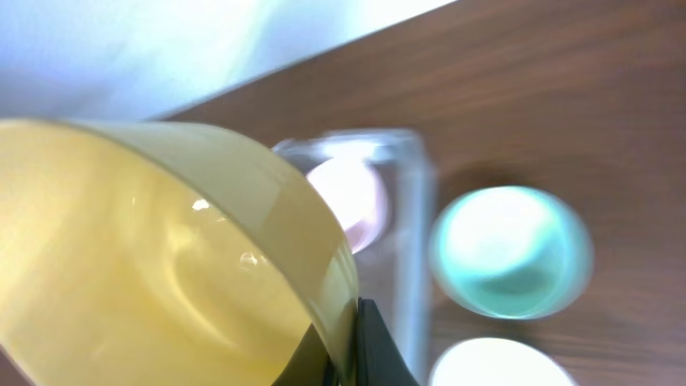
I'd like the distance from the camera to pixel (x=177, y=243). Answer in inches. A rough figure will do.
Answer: ~6 inches
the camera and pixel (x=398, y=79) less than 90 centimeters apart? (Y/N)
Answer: Y
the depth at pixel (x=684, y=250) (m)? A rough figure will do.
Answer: ~0.29 meters
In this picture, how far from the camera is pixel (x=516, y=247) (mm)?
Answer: ~352 millimeters
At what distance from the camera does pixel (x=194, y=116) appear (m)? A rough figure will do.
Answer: ~0.69 meters
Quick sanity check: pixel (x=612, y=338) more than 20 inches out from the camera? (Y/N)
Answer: N
